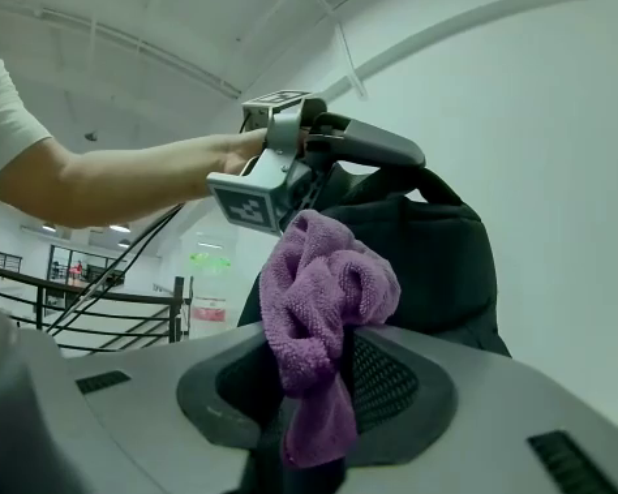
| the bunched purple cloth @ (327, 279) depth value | 94 millimeters |
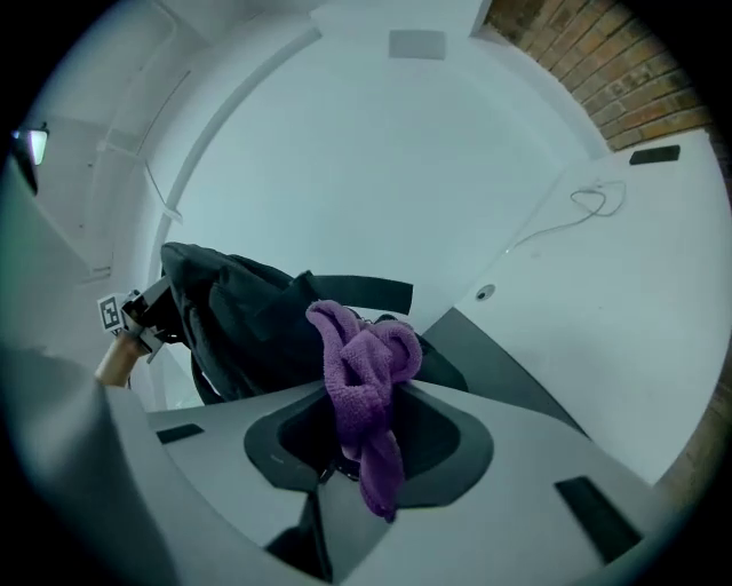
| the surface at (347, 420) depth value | 86 millimeters |
